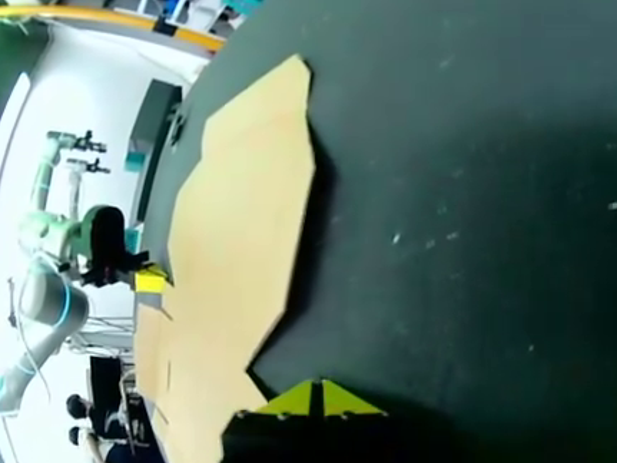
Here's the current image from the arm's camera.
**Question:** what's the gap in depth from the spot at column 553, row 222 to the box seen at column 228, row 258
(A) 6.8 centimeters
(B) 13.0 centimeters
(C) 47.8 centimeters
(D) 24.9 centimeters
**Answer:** (B) 13.0 centimeters

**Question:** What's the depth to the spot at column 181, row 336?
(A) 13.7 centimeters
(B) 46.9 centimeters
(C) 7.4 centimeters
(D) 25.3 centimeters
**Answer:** (D) 25.3 centimeters

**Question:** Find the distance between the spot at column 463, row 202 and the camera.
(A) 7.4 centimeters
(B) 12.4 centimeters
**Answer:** (A) 7.4 centimeters

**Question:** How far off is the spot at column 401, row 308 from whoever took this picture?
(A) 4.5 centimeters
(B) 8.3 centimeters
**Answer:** (B) 8.3 centimeters

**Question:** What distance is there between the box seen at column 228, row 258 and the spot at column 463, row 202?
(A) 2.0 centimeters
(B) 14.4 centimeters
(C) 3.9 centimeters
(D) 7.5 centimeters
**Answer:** (B) 14.4 centimeters

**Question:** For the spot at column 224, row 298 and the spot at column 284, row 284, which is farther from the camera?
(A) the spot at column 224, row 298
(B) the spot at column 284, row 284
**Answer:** (A) the spot at column 224, row 298

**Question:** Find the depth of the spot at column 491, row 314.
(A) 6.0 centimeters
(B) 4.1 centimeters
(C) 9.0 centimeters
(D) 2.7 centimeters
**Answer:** (A) 6.0 centimeters

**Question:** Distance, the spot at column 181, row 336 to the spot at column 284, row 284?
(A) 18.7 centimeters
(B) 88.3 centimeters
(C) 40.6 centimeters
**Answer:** (A) 18.7 centimeters

